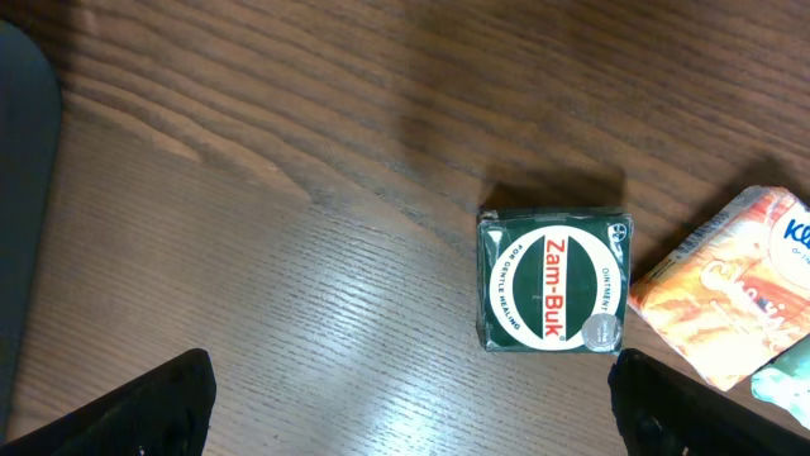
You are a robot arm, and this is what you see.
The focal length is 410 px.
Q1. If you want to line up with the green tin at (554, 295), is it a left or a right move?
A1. right

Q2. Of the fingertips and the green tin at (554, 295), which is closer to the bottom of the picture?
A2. the fingertips

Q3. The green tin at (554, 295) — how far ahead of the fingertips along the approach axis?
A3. roughly 7.4 cm

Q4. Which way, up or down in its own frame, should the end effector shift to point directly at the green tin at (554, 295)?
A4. down

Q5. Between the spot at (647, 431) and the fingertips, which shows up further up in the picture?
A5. the fingertips

